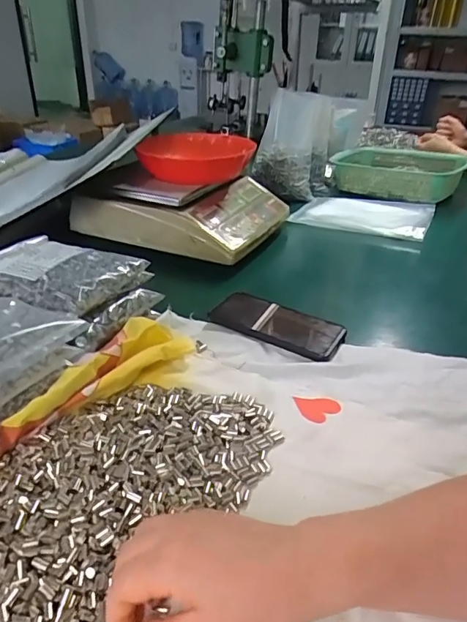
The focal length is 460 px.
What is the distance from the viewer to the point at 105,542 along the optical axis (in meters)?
0.321

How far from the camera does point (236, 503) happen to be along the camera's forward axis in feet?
1.202

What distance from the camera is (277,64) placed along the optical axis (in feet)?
5.712

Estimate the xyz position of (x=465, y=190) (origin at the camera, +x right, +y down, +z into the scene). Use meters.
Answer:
(0.554, -0.288, 1.108)

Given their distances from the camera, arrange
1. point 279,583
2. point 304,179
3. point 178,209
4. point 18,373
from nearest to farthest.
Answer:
point 279,583, point 18,373, point 178,209, point 304,179

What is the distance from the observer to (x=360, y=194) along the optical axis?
1067 millimetres

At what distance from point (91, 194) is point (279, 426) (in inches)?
21.10

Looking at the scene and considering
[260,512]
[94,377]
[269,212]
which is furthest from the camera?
[269,212]

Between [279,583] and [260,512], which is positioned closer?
[279,583]

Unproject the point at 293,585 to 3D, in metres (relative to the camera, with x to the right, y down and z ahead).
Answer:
(0.033, 0.151, 0.255)

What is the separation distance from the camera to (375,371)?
0.511 m

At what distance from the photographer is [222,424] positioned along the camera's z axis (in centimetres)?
43.4

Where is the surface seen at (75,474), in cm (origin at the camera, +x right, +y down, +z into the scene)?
(-12.5, 12.9, 36.6)

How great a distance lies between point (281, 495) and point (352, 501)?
5.6 centimetres

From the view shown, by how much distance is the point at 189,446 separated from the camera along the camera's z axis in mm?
407

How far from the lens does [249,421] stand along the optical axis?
0.439m

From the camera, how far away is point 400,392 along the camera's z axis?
0.484 metres

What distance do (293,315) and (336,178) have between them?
0.689 meters

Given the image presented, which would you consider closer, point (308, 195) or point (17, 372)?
point (17, 372)

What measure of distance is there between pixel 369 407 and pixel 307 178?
0.721m

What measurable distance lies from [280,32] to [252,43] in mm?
329

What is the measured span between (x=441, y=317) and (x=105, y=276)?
1.416ft

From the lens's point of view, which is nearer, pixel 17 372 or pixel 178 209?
pixel 17 372
